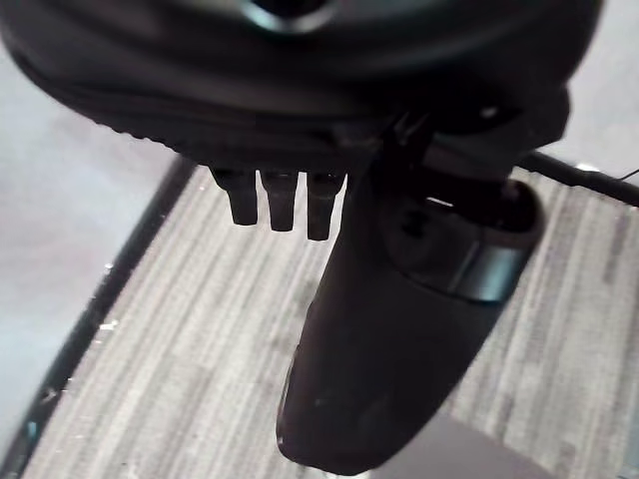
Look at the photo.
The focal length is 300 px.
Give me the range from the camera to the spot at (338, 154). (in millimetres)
67
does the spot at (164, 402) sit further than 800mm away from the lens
no
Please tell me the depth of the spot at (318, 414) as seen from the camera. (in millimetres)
70
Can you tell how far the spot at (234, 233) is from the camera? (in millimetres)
687
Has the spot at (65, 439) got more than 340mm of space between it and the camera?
yes
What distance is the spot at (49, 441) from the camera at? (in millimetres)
554
